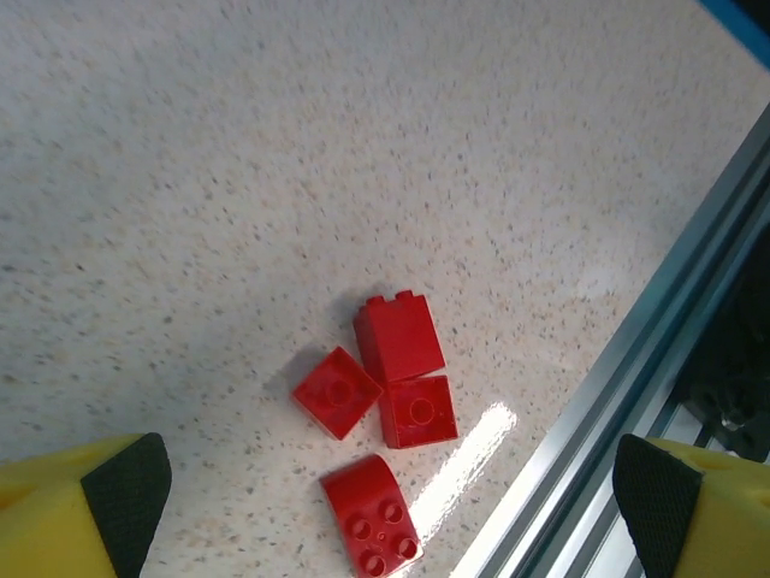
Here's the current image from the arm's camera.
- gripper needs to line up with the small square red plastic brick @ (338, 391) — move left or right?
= left
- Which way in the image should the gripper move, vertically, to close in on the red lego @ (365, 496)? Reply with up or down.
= down
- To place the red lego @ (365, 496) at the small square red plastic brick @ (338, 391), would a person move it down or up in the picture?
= up
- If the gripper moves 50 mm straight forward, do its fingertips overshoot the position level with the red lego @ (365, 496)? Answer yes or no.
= No
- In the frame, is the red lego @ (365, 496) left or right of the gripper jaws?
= left
